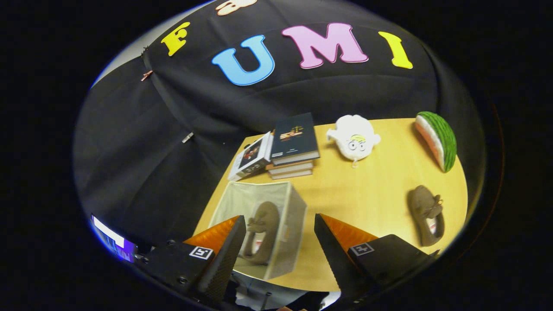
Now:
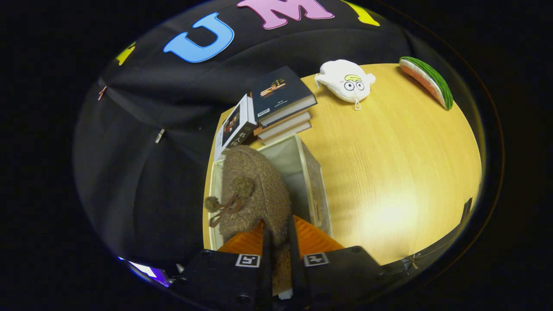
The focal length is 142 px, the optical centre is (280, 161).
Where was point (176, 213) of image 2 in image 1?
[176, 208]
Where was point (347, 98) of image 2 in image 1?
[347, 156]
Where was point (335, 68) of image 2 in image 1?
[347, 125]
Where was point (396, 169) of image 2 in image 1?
[365, 223]
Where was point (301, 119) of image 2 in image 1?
[304, 166]
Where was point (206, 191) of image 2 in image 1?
[213, 198]
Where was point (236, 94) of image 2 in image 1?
[263, 124]
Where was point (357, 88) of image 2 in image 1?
[359, 149]
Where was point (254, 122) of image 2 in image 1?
[268, 159]
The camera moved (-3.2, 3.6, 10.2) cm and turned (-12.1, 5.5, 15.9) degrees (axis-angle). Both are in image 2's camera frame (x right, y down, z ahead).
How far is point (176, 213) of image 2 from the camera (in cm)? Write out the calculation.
In image 1: (176, 208)
Lens distortion: too large to triangulate
Depth by eye ≈ 66.4 cm
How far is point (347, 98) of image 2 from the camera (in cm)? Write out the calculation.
In image 1: (347, 156)
Lens distortion: too large to triangulate
Depth by eye ≈ 34.1 cm
